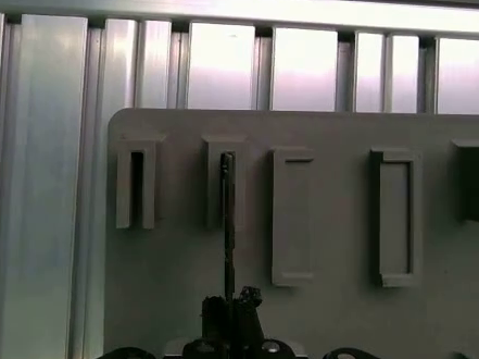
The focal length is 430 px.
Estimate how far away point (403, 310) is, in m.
0.195
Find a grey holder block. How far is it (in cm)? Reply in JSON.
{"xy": [398, 168], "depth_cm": 18.8}
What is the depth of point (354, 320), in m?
0.194
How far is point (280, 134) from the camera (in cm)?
19.5
